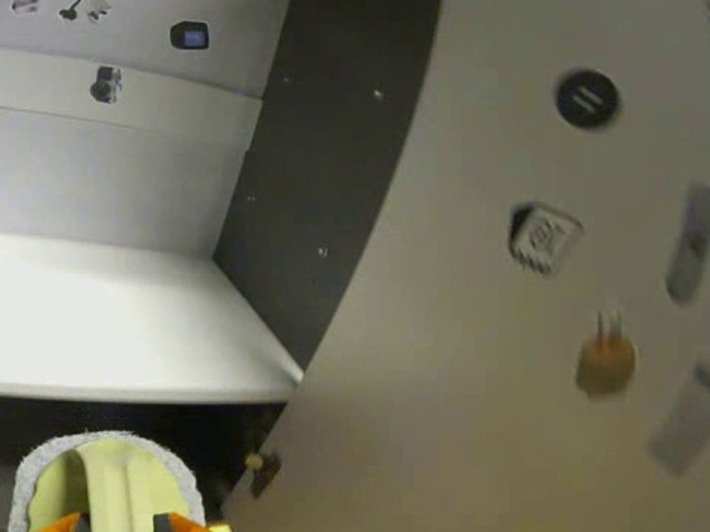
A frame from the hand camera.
Tell me how far into the scene the spot at (470,38) sits, measured from the camera. Tell me briefly.
It's roughly 314 mm from the lens.
The spot at (519,238) nearer to the lens than the spot at (206,11)? Return a boolean.
true
Can you tell me which is farther away, the spot at (429,128) or the spot at (211,104)? Tell me briefly.
Farther: the spot at (211,104)
